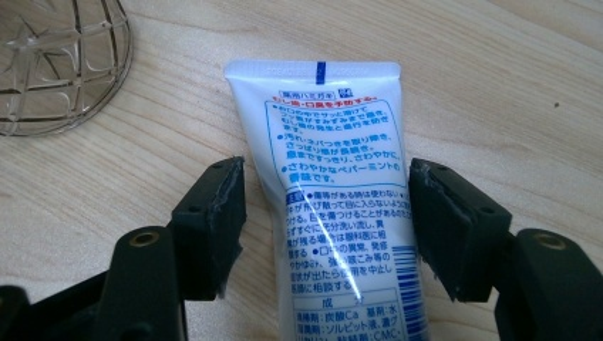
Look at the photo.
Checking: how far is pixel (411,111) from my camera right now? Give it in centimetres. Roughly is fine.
Looks like 12 centimetres.

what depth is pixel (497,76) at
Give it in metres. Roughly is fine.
About 0.12 metres.

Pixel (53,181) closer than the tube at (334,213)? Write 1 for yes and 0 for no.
0

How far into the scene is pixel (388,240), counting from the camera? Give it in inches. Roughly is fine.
Pixel (388,240) sits about 3 inches away.

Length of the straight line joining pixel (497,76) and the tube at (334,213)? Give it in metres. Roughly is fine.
I get 0.09 metres.

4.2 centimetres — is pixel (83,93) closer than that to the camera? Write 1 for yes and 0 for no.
0

